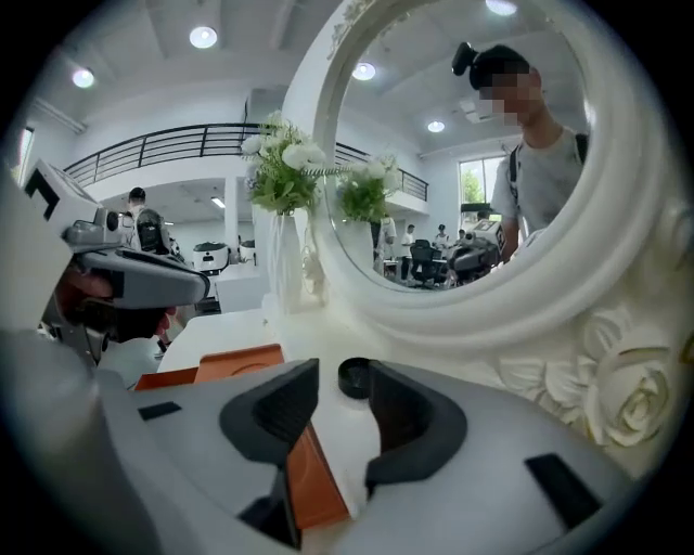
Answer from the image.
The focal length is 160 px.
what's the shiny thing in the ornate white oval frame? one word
mirror

Report the depth value at the spot at pixel (373,202).
34.8 cm

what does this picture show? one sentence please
a gripper's two dark-tipped jaws are around a small round black item on a white vanity table, with an ornate mirror and a vase of white flowers behind it.

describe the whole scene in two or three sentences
a gripper is reaching over a white vanity with a carved mirror, white flowers and some orange-brown trays or boxes on it. a person in a cap and light t-shirt is reflected in the mirror, and another gripper-like device is on the left. behind it all is a big white room with a railed balcony, ceiling lights and other people around.

